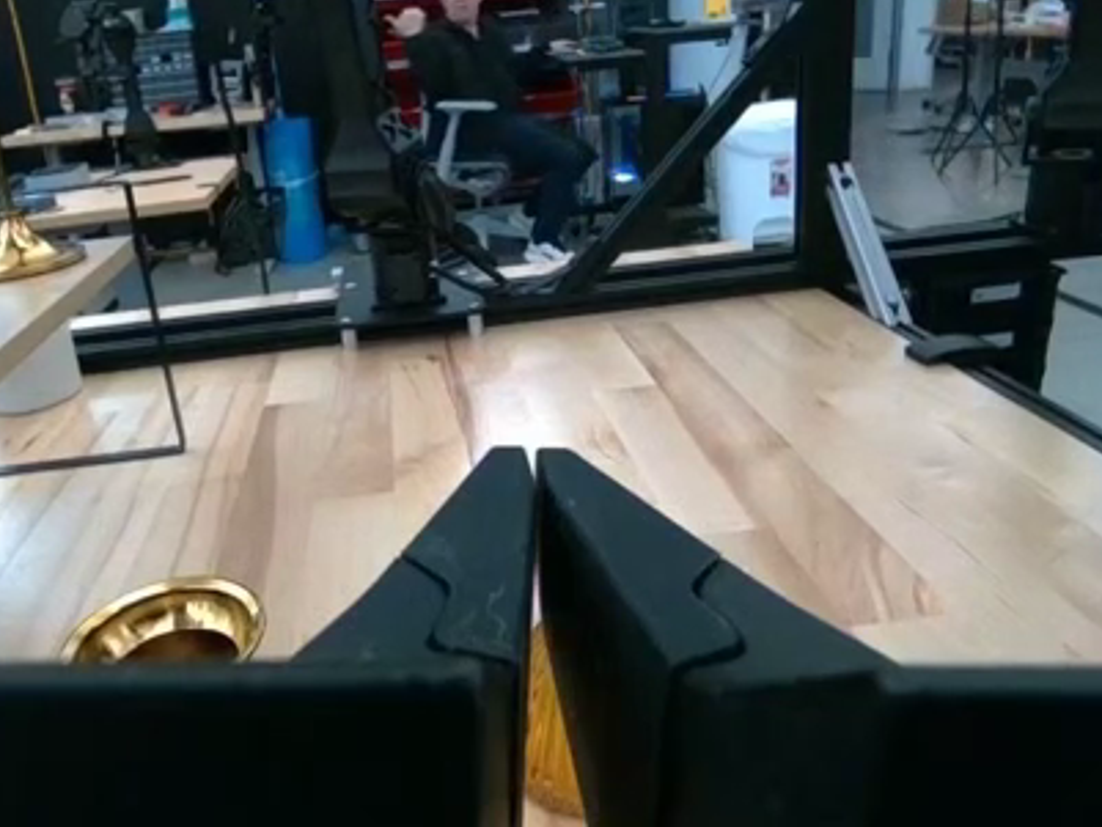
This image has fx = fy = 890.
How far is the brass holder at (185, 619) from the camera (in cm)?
40.1
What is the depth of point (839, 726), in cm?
3.8
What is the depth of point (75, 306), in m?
0.432
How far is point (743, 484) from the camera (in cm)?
47.9
